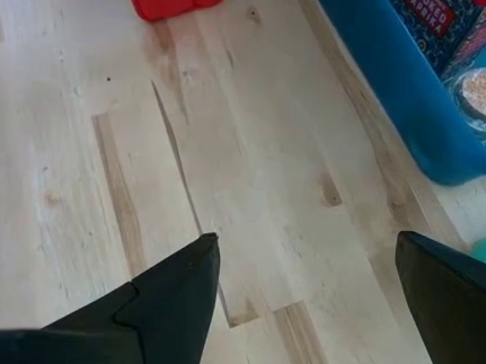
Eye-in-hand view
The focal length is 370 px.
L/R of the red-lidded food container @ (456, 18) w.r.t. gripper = right
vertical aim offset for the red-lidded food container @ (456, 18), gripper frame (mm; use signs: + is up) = 74
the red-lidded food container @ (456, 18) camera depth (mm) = 200
